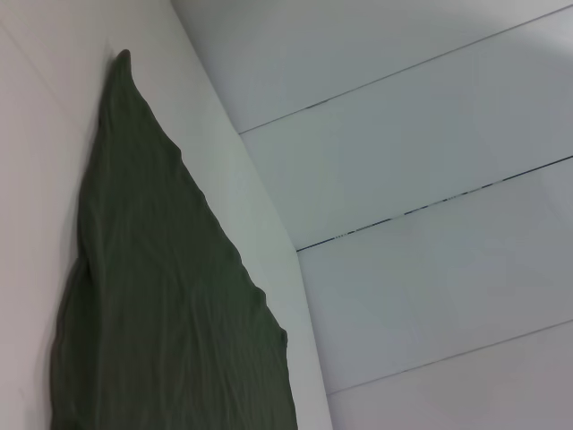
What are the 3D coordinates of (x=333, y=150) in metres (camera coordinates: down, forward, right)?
(-0.147, 1.169, 0.114)

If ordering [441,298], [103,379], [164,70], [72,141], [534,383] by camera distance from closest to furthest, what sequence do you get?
[103,379], [72,141], [164,70], [534,383], [441,298]

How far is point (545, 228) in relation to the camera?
1.166 m

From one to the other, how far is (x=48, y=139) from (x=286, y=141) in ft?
2.616

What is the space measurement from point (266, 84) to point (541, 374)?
2.376 ft

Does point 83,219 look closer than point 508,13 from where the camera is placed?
Yes

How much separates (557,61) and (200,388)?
3.285ft

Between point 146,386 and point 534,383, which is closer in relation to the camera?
point 146,386

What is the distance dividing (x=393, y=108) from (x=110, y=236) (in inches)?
33.38

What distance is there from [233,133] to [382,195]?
0.413m

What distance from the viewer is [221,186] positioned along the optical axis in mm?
797

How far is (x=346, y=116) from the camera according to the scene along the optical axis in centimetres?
111.9

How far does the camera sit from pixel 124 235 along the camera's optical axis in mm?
413

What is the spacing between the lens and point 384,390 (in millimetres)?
1059

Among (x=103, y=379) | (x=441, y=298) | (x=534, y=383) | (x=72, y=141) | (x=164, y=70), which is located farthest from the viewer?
(x=441, y=298)

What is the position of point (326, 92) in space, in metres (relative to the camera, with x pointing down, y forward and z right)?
(-0.247, 1.075, 0.090)

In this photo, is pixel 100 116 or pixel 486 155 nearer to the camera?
pixel 100 116

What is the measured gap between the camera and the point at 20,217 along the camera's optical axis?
0.303 m

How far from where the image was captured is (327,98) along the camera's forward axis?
1.084 metres

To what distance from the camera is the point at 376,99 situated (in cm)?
110.2

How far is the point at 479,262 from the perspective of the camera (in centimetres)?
117.0

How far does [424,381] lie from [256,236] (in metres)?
0.436

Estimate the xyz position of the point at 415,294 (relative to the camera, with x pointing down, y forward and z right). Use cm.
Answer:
(16.3, 117.4, 29.1)
